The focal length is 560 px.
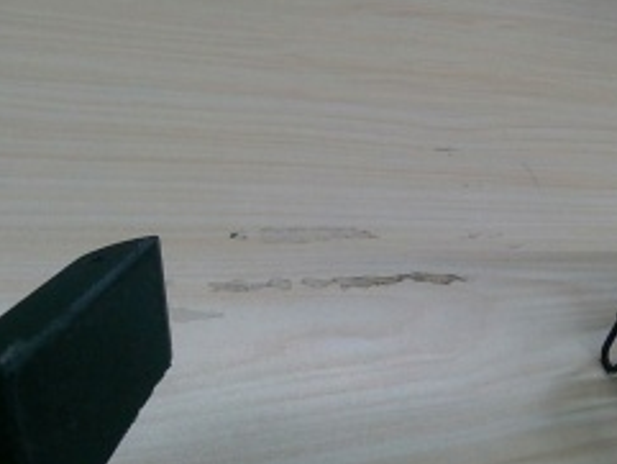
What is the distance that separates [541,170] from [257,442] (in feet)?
0.66

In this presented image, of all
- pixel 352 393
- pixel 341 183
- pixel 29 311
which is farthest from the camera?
pixel 341 183

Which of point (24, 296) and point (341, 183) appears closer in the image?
point (24, 296)

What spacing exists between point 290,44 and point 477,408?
0.23 meters

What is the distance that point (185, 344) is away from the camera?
0.613 feet

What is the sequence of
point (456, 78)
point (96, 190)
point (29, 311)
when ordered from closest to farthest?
point (29, 311) → point (96, 190) → point (456, 78)

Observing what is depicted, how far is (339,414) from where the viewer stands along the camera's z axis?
177 millimetres

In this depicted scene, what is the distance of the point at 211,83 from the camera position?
28.5 cm

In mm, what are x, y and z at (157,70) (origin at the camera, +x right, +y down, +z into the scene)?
(-74, -80, 286)

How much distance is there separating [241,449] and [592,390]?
4.99 inches

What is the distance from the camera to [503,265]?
0.756 feet

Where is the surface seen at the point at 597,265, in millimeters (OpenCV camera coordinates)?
(132, 15, 239)

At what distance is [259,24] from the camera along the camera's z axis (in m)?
0.33

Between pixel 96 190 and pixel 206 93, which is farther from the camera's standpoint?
pixel 206 93

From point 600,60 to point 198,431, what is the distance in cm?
37.5

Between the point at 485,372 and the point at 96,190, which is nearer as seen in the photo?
the point at 485,372

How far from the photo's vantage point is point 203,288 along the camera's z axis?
0.665ft

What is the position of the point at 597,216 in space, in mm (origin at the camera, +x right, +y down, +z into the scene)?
(145, -8, 262)

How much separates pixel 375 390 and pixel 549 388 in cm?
6.5

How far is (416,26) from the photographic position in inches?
14.41

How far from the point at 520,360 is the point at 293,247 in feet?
0.32

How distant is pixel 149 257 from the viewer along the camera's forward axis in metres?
0.09

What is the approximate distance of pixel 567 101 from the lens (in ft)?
1.09
